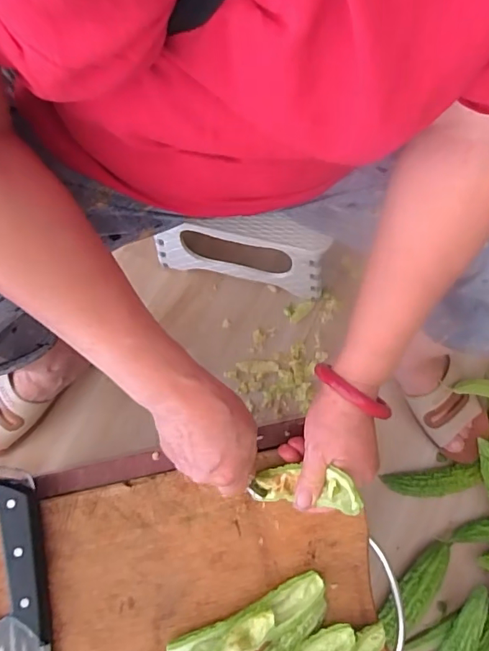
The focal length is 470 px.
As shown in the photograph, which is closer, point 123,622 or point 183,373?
point 183,373

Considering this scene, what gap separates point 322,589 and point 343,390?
178 millimetres

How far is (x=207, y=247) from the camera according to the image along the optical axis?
0.68 meters

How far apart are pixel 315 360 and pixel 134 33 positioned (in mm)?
519

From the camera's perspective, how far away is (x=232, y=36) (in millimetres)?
227

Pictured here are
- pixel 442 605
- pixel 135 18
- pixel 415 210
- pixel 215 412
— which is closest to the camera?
pixel 135 18

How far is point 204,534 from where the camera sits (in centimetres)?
42.5

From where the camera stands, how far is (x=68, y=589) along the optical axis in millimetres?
424

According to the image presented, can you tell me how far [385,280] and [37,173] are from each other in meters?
0.25

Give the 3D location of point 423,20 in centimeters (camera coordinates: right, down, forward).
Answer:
(7.7, -13.0, 19.5)

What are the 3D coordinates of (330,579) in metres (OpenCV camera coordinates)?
(0.078, 0.225, 0.412)

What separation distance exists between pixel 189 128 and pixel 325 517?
33.6cm

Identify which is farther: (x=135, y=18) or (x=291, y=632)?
(x=291, y=632)

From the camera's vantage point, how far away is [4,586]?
430 mm

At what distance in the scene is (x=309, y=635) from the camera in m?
0.39

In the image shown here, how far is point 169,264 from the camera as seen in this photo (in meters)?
0.71

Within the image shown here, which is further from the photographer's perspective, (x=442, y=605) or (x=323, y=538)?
(x=442, y=605)

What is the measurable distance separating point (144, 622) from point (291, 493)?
16.8 cm

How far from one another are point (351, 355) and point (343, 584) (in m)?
0.21

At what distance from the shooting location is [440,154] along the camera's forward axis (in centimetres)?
30.4

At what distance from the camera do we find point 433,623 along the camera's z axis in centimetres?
60.2

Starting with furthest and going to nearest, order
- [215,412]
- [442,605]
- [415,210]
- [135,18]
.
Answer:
[442,605] → [215,412] → [415,210] → [135,18]

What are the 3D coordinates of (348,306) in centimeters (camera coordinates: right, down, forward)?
(15.5, -2.8, 68.0)
